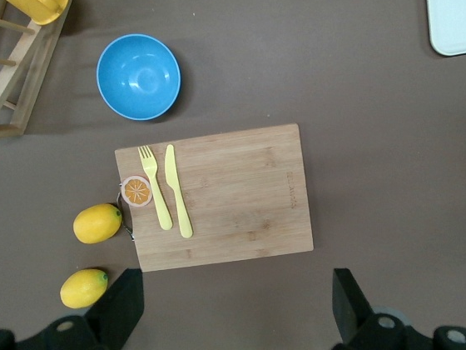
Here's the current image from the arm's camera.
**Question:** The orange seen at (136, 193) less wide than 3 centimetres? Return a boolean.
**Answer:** False

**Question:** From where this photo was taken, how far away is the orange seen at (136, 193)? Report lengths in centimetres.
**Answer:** 57.9

